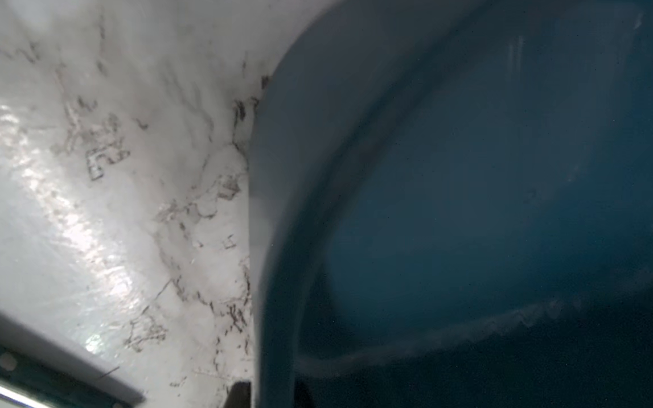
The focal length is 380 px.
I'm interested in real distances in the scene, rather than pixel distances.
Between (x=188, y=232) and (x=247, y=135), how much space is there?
35 millimetres

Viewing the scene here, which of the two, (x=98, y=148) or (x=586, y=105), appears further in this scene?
(x=586, y=105)

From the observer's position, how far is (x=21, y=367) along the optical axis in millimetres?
107

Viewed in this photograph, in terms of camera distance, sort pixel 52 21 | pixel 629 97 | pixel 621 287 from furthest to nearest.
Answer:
pixel 621 287
pixel 629 97
pixel 52 21

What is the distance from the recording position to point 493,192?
0.481 feet

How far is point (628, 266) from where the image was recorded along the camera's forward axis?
19.7 cm

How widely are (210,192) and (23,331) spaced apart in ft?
0.244

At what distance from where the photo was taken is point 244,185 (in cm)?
11.5

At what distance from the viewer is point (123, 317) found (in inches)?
4.80

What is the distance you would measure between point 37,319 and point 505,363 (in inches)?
6.81

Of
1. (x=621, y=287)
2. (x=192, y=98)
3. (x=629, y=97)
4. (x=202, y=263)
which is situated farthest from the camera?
(x=621, y=287)

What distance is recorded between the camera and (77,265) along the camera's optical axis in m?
0.105

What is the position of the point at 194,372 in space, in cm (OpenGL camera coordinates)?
(-5.3, -6.3, -14.8)

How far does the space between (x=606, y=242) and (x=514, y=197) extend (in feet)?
0.204

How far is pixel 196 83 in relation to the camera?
9.4cm

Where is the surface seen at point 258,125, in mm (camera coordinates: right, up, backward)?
(-19, 21, -105)

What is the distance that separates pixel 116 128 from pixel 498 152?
4.70 inches

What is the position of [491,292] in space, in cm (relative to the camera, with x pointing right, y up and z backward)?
(6.5, -3.3, -17.3)

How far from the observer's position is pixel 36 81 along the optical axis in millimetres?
78

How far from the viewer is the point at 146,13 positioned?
3.19 inches

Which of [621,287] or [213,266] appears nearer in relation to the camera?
[213,266]

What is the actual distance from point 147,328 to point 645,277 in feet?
0.700
